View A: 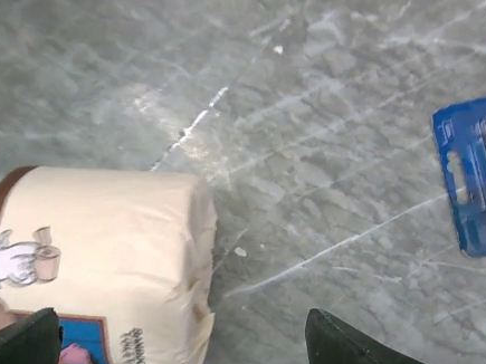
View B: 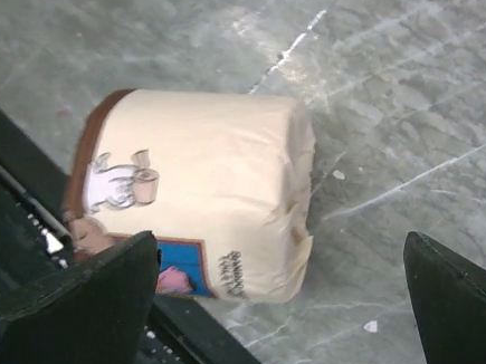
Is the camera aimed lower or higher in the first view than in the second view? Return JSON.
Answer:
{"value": "higher"}
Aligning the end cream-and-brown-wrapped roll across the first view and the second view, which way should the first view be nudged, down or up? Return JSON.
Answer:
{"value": "up"}
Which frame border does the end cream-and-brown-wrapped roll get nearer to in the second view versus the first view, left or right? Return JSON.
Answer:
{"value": "right"}
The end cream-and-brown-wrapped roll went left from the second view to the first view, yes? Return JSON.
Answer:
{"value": "yes"}
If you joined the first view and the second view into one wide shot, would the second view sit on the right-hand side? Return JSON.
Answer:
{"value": "no"}
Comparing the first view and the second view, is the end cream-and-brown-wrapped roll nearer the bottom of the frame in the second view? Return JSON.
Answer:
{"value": "no"}
